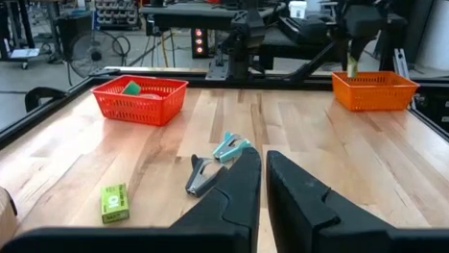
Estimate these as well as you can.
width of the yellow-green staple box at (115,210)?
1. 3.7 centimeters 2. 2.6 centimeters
2
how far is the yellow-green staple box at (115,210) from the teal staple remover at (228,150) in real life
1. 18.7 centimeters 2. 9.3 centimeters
1
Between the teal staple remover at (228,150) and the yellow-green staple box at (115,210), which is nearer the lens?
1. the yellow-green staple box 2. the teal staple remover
1
